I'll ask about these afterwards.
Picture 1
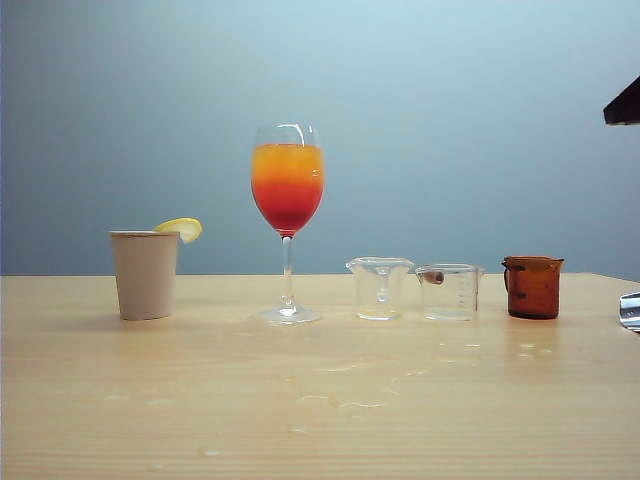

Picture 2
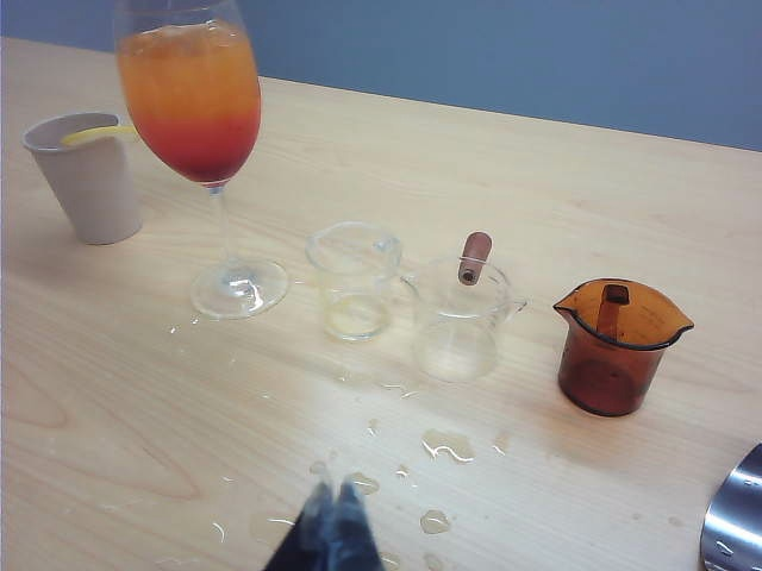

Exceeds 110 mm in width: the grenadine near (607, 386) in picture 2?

No.

